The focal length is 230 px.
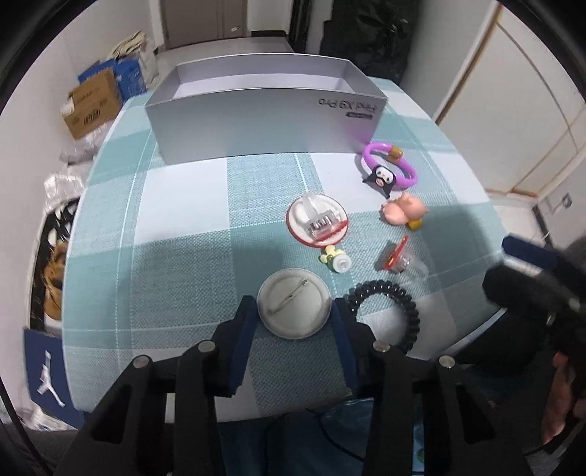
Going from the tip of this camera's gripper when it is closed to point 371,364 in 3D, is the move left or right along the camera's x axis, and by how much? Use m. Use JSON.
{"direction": "right", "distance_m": 0.029}

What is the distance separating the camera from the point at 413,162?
0.638ft

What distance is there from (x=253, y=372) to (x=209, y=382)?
5.2 cm

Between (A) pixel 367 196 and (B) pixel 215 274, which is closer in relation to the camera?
(B) pixel 215 274

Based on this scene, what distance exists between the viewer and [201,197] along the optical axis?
0.500 feet

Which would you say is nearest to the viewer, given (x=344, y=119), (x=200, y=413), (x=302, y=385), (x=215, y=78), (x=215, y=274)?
(x=200, y=413)

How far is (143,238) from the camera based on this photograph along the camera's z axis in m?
0.134

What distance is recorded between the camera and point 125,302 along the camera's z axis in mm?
114

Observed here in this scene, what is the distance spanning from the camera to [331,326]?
12.1 cm

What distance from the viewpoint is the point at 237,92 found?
118mm

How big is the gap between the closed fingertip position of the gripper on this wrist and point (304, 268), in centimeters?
2.5

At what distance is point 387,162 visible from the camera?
0.189m

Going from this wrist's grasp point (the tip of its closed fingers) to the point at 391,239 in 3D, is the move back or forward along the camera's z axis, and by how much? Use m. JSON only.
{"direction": "forward", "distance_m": 0.022}

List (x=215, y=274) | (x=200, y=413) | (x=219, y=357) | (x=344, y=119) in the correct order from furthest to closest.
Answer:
(x=344, y=119) → (x=215, y=274) → (x=219, y=357) → (x=200, y=413)

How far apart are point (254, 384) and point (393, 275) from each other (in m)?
0.111

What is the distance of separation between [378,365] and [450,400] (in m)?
0.030

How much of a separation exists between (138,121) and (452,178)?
0.366 meters

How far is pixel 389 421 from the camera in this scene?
4.3 cm

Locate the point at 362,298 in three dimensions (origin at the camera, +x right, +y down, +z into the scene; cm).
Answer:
(4.2, 3.0, 12.8)

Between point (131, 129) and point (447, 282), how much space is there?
0.347 metres

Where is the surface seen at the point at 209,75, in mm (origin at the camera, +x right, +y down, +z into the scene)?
(-85, -178, 168)

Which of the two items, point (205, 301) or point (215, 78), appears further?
point (215, 78)

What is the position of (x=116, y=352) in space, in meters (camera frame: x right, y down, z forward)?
(-0.112, 0.065, 0.099)

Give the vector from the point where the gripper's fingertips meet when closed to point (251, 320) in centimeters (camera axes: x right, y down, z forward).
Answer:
(-2.0, -0.1, -2.7)

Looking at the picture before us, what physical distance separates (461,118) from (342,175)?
0.470 m

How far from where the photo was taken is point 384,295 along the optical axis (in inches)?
5.28
